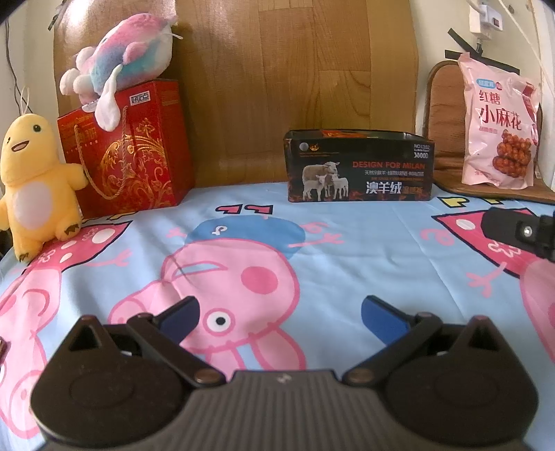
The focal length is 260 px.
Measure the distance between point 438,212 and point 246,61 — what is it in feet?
1.18

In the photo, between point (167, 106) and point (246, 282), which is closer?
point (246, 282)

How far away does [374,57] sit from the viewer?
32.1 cm

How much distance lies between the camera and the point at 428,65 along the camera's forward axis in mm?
328

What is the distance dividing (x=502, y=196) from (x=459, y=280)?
0.26m

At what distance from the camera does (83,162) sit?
0.29 metres

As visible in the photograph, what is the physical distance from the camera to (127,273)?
0.696ft

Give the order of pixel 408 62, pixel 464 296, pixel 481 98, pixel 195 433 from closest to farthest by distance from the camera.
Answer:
pixel 195 433
pixel 464 296
pixel 481 98
pixel 408 62

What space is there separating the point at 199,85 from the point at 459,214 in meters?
0.43

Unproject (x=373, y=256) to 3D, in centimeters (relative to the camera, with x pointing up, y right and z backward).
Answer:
(-1.6, 7.7, -21.0)

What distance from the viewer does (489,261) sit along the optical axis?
0.18 metres

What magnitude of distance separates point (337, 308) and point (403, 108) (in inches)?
15.12

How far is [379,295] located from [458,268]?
83 millimetres

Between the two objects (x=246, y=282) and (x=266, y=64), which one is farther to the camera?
(x=266, y=64)

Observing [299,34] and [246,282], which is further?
[299,34]

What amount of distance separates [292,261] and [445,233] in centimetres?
16.2

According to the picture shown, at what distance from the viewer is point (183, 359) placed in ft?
0.22

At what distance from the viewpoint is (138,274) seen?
0.21 m

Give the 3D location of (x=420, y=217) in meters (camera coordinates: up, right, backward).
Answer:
(0.022, 0.156, -0.263)

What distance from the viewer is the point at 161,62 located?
280 mm

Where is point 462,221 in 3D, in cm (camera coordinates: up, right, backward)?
(1.8, 20.8, -24.6)

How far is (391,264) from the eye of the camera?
198mm

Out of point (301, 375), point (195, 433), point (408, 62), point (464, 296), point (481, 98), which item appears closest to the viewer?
point (195, 433)
